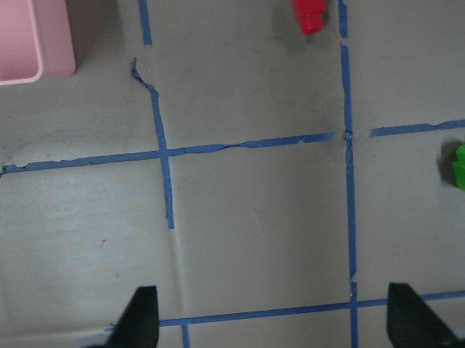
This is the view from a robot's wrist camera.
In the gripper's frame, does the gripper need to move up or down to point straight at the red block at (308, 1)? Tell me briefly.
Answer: Move up.
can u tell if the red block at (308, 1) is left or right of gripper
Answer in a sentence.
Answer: Relative to the end effector, the red block at (308, 1) falls on the right.
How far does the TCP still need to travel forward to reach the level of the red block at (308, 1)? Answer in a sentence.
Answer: Measured along the approach axis, the fingertips are short of the red block at (308, 1) by 28.0cm.
